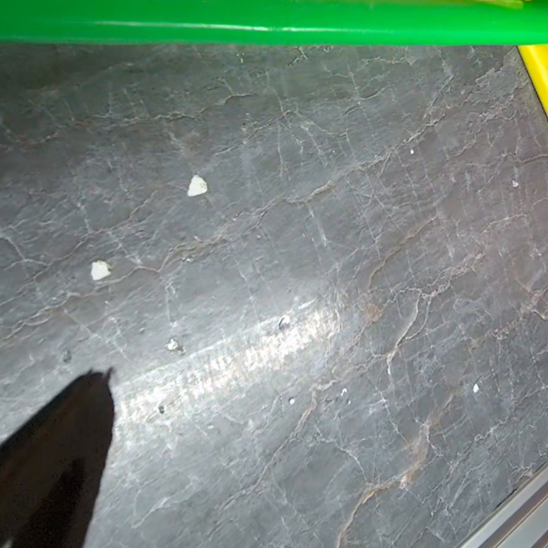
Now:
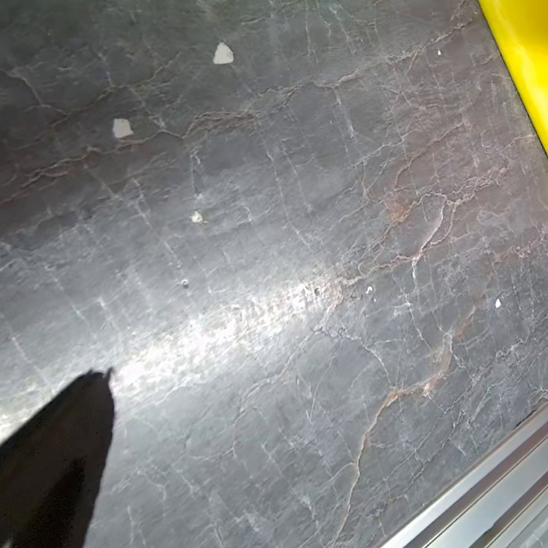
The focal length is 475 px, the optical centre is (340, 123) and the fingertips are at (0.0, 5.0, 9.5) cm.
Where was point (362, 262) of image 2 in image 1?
[336, 366]
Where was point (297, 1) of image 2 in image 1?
[269, 124]
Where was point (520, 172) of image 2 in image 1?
[497, 255]
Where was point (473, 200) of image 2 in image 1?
[449, 290]
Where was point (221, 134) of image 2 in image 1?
[195, 262]
